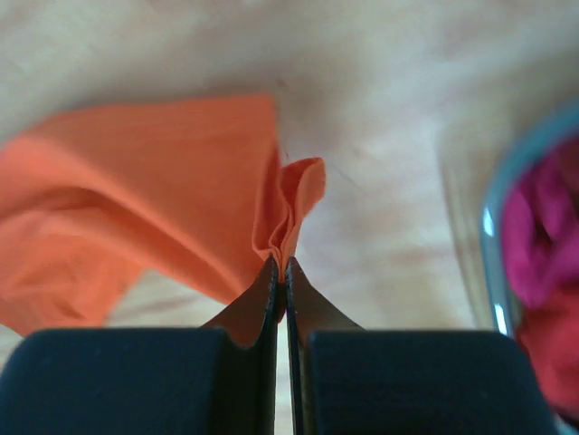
What forward advance puts the fingertips level with the orange cloth located at (177, 189)? (in cm) -> around 13.6 cm
Left or right of the claw is the orange cloth located at (177, 189)? -> left
